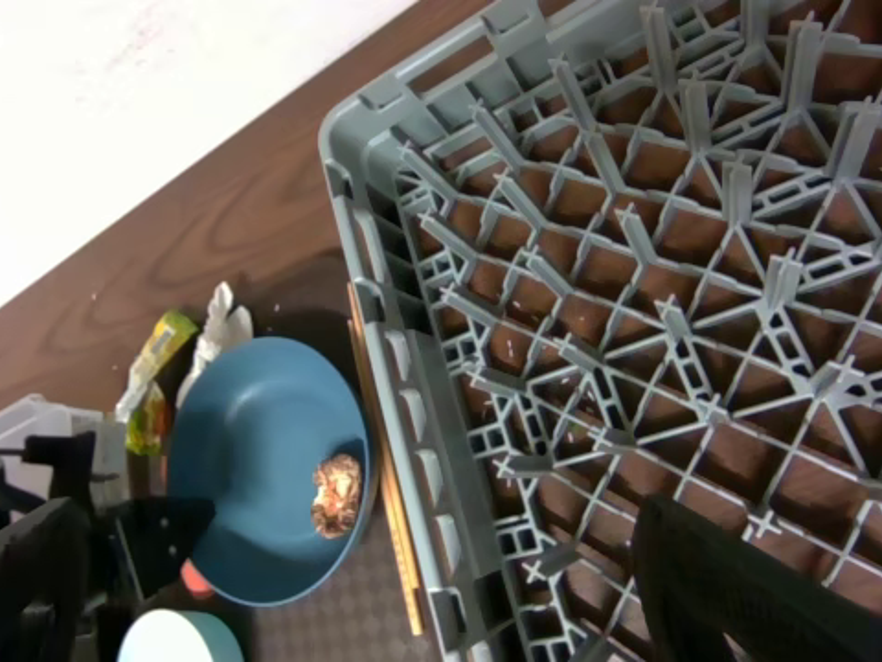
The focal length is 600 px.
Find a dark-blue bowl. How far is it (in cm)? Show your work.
Location: (269, 414)
Opposite edges: (229, 352), (313, 588)
Size in the image = √((313 - 229)² + (588 - 352)²) = 251 px
Real size ≈ 19.8 cm
Distance = focal length · real size / size in the image = 600 · 19.8 / 251 = 47.3 cm
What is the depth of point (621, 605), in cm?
34.9
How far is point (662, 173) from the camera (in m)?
0.385
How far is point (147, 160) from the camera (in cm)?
63.4
